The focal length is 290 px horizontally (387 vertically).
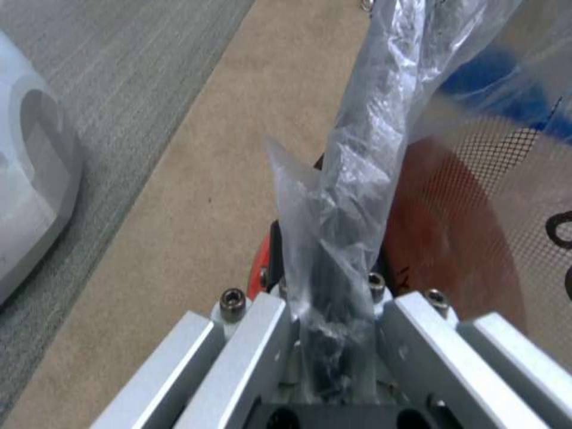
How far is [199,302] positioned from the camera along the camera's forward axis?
0.483 meters

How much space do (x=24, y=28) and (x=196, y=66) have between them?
2.517 feet

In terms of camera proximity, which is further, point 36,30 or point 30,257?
point 36,30

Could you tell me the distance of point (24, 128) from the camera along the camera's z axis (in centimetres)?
49.1

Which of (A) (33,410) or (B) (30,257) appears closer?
(A) (33,410)

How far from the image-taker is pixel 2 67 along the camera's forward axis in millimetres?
489

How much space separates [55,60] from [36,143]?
60.2 cm

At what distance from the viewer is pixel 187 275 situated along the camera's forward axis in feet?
1.673

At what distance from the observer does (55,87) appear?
85.8cm

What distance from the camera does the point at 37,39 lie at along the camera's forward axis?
1.025m

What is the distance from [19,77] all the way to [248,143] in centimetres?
42.1

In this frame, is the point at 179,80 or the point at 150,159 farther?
the point at 179,80

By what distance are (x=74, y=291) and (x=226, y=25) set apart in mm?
760

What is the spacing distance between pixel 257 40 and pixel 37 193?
0.659 m

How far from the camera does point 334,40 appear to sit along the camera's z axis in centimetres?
87.5

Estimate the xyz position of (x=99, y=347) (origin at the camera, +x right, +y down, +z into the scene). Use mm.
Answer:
(-296, 160, 456)

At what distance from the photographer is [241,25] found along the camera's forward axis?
96.7 cm

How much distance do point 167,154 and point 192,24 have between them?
505 mm

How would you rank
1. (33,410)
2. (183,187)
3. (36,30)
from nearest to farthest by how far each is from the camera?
(33,410) < (183,187) < (36,30)

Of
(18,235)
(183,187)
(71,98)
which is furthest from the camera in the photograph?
(71,98)

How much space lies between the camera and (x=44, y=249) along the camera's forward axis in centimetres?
52.2

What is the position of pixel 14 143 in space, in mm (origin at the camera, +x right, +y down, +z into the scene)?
(-442, -84, 467)

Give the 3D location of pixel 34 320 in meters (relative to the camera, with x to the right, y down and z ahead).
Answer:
(-0.428, 0.137, 0.488)
